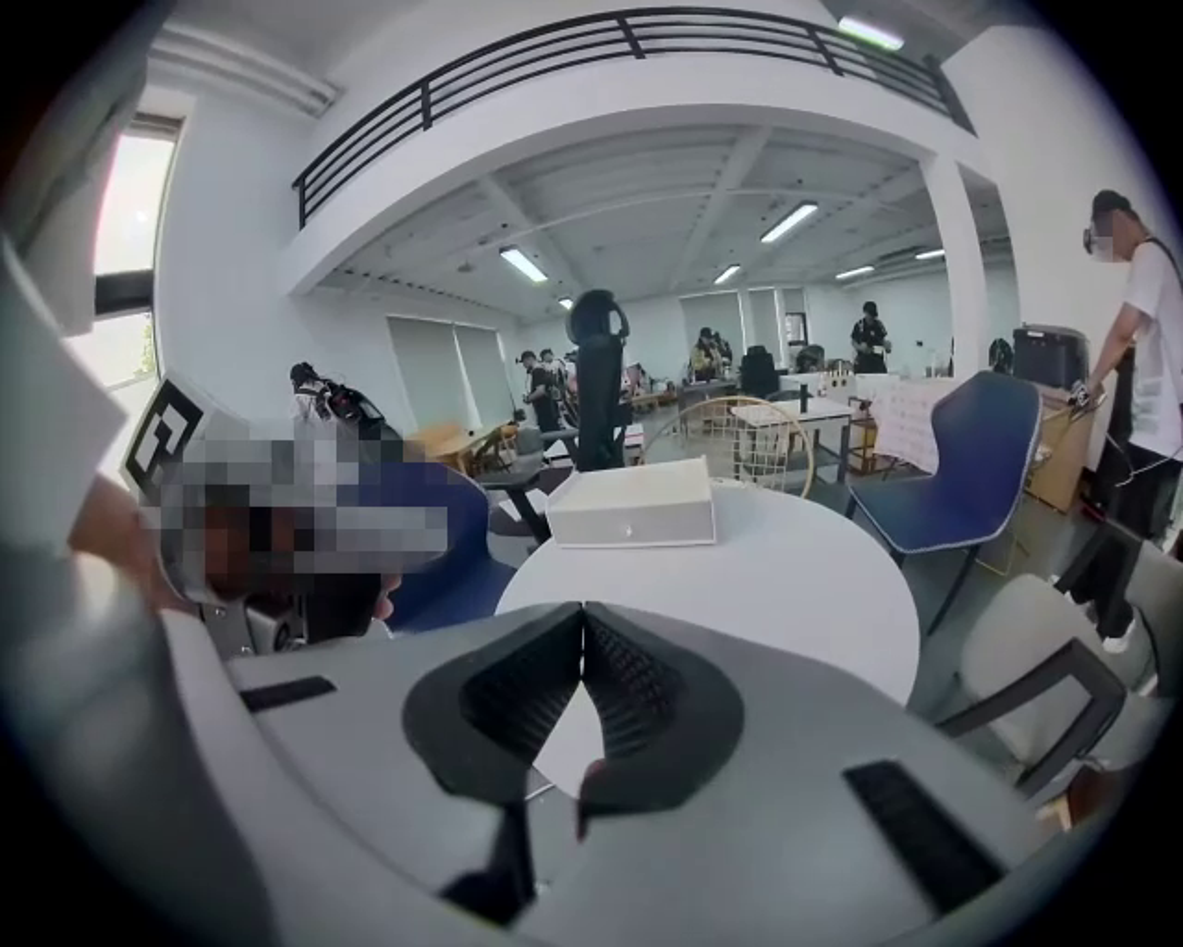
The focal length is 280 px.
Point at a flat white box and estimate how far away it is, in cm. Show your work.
Position in the image: (634, 500)
Edges: (547, 511), (711, 500)
Size in pixels = sqrt((711 - 547)^2 + (511 - 500)^2) = 164 px
Physical size ≈ 23.5 cm
Depth = focal length * physical size / size in pixels = 280 * 23.5 / 164 = 40.1 cm
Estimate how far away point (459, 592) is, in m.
0.724
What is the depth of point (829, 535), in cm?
29.7
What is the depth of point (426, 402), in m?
3.421
